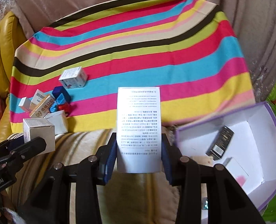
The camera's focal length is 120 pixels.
The distance from the camera to the striped cloth at [196, 76] comes out to 10in.
In terms of distance to the camera, between the spot at pixel [121, 165] and the spot at pixel [233, 85] the larger belongs to the spot at pixel [233, 85].
The estimated depth of the spot at pixel [106, 154] from the camera is 3in.
The estimated depth of the spot at pixel [112, 5] from the camera is 16in.
